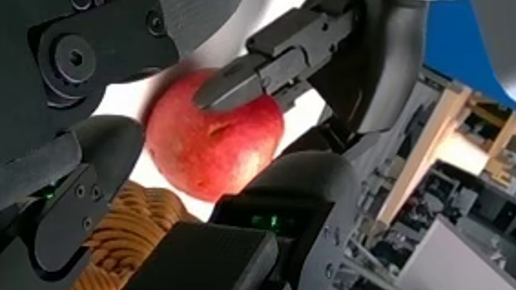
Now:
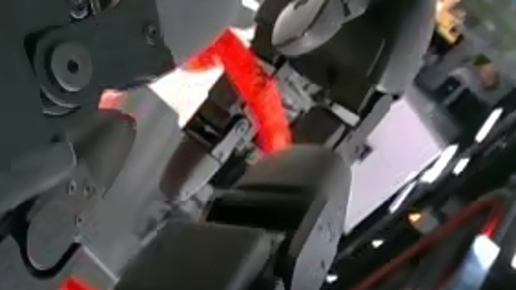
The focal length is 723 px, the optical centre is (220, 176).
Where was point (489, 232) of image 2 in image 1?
out of view
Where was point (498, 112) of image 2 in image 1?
out of view
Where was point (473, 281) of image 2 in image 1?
out of view
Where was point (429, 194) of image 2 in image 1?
out of view
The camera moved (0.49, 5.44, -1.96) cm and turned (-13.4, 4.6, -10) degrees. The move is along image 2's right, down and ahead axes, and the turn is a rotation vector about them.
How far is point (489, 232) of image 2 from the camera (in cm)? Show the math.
Match in image 1: out of view, so can't triangulate
Depth by eye ≈ 519.7 cm
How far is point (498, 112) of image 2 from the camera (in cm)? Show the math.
Match in image 1: out of view, so can't triangulate
Depth by eye ≈ 578.1 cm
